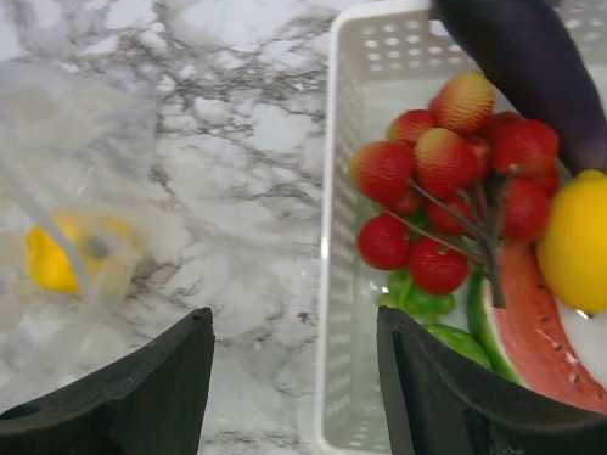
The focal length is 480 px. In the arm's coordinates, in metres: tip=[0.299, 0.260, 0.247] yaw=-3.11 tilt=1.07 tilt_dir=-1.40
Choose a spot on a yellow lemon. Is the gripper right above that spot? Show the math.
Yellow lemon: at (596, 248)
Spot straight below the gripper: (385, 336)
Gap right in the picture ~ 0.135 m
Gap up in the picture ~ 0.047 m
Picture right, in the arm's axes = (cos(yaw), sin(yaw)) = (cos(-3.11), sin(-3.11)) = (-1.000, -0.032)
Picture up, in the arm's axes = (-sin(yaw), cos(yaw)) = (0.032, -1.000)
Move = gap right * picture right + gap up * picture up = 0.135 * (-1.000, -0.032) + 0.047 * (0.032, -1.000) = (-0.133, -0.051) m
Target = tip + move = (0.299, 0.260) + (-0.133, -0.051) = (0.166, 0.209) m
Length of the move = sqrt((-0.133)**2 + (-0.051)**2) = 0.142 m
Lined up (within 0.02 m)? 0.142 >= 0.02, so no
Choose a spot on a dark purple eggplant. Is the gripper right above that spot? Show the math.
Dark purple eggplant: at (490, 6)
Spot straight below the gripper: (385, 336)
Gap right in the picture ~ 0.081 m
Gap up in the picture ~ 0.175 m
Picture right, in the arm's axes = (cos(yaw), sin(yaw)) = (cos(-3.11), sin(-3.11)) = (-1.000, -0.032)
Picture up, in the arm's axes = (-sin(yaw), cos(yaw)) = (0.032, -1.000)
Move = gap right * picture right + gap up * picture up = 0.081 * (-1.000, -0.032) + 0.175 * (0.032, -1.000) = (-0.075, -0.178) m
Target = tip + move = (0.299, 0.260) + (-0.075, -0.178) = (0.224, 0.082) m
Length of the move = sqrt((-0.075)**2 + (-0.178)**2) = 0.193 m
Lined up (within 0.02 m)? 0.193 >= 0.02, so no
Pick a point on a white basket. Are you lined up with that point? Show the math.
White basket: at (393, 55)
Spot straight below the gripper: (385, 336)
Gap right in the picture ~ 0.021 m
Gap up in the picture ~ 0.205 m
Picture right, in the arm's axes = (cos(yaw), sin(yaw)) = (cos(-3.11), sin(-3.11)) = (-1.000, -0.032)
Picture up, in the arm's axes = (-sin(yaw), cos(yaw)) = (0.032, -1.000)
Move = gap right * picture right + gap up * picture up = 0.021 * (-1.000, -0.032) + 0.205 * (0.032, -1.000) = (-0.014, -0.206) m
Target = tip + move = (0.299, 0.260) + (-0.014, -0.206) = (0.285, 0.054) m
Length of the move = sqrt((-0.014)**2 + (-0.206)**2) = 0.206 m
Lined up (within 0.02 m)? 0.206 >= 0.02, so no
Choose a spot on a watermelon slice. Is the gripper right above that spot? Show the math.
Watermelon slice: at (523, 340)
Spot straight below the gripper: (385, 336)
Gap right in the picture ~ 0.095 m
Gap up in the picture ~ -0.005 m
Picture right, in the arm's axes = (cos(yaw), sin(yaw)) = (cos(-3.11), sin(-3.11)) = (-1.000, -0.032)
Picture up, in the arm's axes = (-sin(yaw), cos(yaw)) = (0.032, -1.000)
Move = gap right * picture right + gap up * picture up = 0.095 * (-1.000, -0.032) + (-0.005) * (0.032, -1.000) = (-0.095, 0.002) m
Target = tip + move = (0.299, 0.260) + (-0.095, 0.002) = (0.204, 0.262) m
Length of the move = sqrt((-0.095)**2 + 0.002**2) = 0.095 m
Lined up (within 0.02 m)? 0.095 >= 0.02, so no
